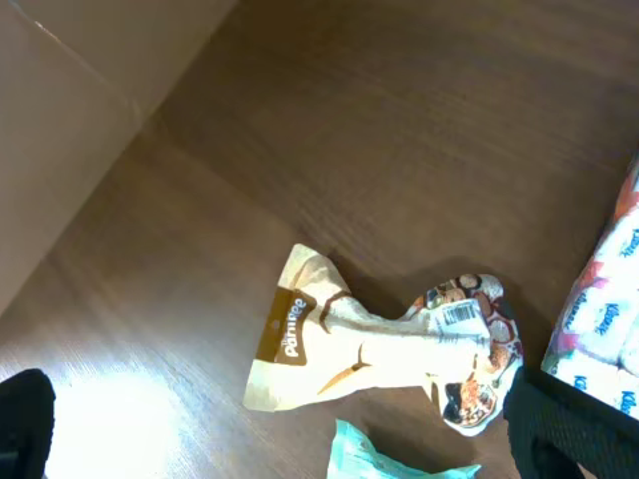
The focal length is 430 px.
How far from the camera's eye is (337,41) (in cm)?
50.8

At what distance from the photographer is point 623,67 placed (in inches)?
15.71

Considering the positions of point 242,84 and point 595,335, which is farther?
point 242,84

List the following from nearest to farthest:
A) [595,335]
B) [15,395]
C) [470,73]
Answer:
[15,395]
[595,335]
[470,73]

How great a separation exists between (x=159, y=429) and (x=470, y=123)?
17.21 inches

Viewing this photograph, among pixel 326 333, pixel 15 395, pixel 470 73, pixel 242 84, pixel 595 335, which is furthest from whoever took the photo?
pixel 242 84

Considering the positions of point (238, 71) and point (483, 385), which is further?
point (238, 71)

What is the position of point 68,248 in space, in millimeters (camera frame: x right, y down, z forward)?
(-328, 11, 544)

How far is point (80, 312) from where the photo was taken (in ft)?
1.666

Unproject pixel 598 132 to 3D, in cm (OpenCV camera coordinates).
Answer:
(24.3, -9.4, 38.9)

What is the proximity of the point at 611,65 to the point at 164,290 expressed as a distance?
49.5 centimetres

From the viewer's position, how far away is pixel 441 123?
436 millimetres

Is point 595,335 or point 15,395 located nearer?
point 15,395

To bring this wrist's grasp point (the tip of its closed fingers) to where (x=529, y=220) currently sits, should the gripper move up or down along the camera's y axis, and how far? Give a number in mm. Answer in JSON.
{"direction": "up", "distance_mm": 51}

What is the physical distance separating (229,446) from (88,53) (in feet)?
1.450

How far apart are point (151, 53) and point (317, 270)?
1.163 ft

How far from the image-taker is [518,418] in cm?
7.7

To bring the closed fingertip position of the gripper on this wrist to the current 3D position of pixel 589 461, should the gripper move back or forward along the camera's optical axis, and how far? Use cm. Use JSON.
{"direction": "back", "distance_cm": 3.4}

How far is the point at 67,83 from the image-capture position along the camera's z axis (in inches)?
18.17

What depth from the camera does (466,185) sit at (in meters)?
0.410

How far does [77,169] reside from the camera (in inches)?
20.69

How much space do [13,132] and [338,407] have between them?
0.440 metres

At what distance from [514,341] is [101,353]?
16.81 inches

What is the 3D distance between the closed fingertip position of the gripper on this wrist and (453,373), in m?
0.269

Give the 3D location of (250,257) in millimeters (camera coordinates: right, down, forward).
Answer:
(-73, 19, 457)

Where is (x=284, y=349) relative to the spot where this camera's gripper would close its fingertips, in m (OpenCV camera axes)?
(-0.025, 0.062, 0.283)

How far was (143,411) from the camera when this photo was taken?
0.443 metres
